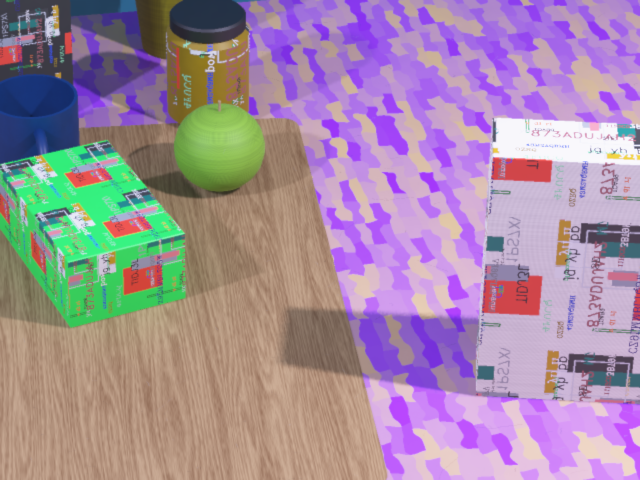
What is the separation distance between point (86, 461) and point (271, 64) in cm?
65.0

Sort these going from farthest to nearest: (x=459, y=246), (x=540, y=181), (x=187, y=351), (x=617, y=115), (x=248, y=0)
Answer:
1. (x=248, y=0)
2. (x=617, y=115)
3. (x=459, y=246)
4. (x=187, y=351)
5. (x=540, y=181)

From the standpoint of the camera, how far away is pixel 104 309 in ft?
6.570

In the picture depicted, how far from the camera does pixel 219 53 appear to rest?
2221 millimetres

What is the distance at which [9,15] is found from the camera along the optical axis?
2.211 metres

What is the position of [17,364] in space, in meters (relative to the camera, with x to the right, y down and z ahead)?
(-0.245, 0.101, 1.953)

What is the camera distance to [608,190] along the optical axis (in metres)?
1.818

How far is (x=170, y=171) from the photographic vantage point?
2209 mm

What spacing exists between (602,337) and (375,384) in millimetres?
188

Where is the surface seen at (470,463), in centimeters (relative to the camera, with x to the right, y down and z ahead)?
(11.6, 17.2, 185.7)

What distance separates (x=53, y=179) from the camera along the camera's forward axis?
2067 millimetres

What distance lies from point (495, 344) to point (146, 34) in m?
0.640

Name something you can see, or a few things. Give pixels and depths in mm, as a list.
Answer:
- mug [37, 116]: 2215 mm

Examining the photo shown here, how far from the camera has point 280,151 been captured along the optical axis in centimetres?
224.3

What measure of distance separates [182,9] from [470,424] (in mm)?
556

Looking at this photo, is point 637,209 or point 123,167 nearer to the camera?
point 637,209

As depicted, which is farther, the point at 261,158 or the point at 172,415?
the point at 261,158

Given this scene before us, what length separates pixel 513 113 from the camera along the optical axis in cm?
231.3
